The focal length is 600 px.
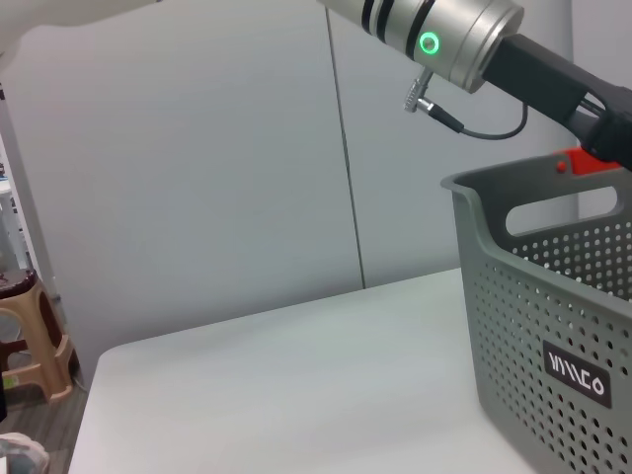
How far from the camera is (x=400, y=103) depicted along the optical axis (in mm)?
807

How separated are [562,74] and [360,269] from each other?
0.49 m

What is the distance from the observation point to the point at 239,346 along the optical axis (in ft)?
2.33

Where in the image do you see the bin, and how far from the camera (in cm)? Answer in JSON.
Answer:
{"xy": [552, 336], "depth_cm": 35.5}

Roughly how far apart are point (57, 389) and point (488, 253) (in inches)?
84.97

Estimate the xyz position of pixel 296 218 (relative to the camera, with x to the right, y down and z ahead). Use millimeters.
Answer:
(-34, -28, 822)

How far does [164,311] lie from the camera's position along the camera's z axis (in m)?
0.82

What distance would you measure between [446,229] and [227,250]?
316 millimetres

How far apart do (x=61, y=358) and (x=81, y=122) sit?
173.1cm

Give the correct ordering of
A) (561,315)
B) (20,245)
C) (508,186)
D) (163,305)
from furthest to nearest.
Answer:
1. (20,245)
2. (163,305)
3. (508,186)
4. (561,315)

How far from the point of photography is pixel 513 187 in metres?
0.51

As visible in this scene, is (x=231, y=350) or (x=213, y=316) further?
(x=213, y=316)

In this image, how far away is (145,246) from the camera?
79.2cm

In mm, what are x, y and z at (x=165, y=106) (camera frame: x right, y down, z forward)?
(-195, -166, 752)

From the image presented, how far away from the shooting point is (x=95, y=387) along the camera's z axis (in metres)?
0.66

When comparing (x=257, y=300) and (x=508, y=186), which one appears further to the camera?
(x=257, y=300)

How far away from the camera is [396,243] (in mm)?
859

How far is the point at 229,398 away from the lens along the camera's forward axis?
0.59 metres
